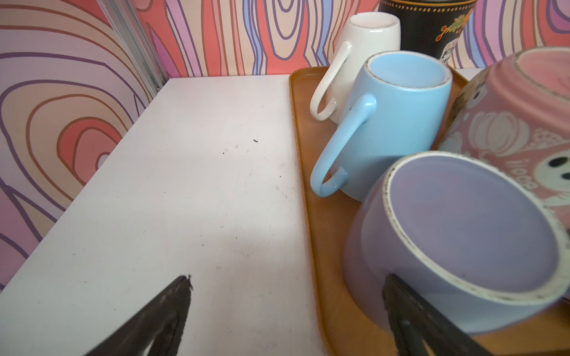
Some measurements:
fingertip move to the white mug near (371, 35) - Right by 8.8 centimetres, up by 11.6 centimetres, forward by 17.5 centimetres.
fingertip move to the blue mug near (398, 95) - Right by 7.4 centimetres, up by 7.3 centimetres, forward by 7.5 centimetres.
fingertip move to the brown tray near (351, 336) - Right by 4.5 centimetres, down by 6.7 centimetres, forward by 1.4 centimetres.
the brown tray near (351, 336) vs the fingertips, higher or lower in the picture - Lower.
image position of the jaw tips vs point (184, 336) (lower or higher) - Higher.
